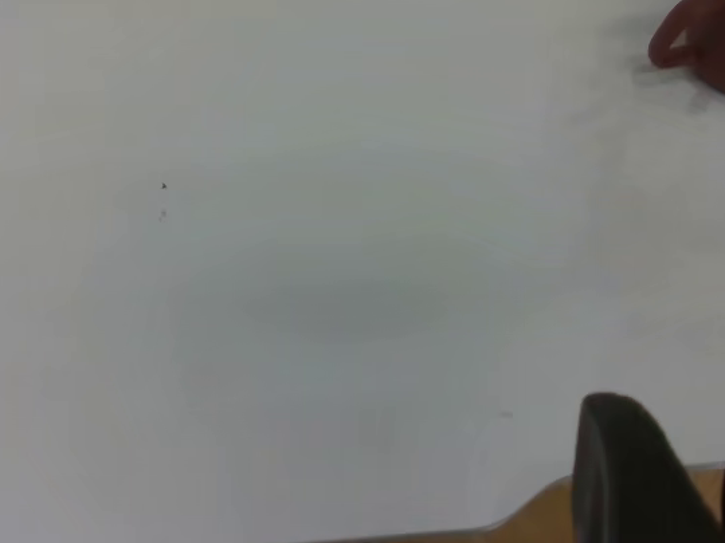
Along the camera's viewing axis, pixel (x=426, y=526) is 44.5 cm out.
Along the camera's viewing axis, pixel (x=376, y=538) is 44.3 cm out.
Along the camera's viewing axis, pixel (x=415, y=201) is 53.3 cm out.
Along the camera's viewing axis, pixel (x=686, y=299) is 50.0 cm out.
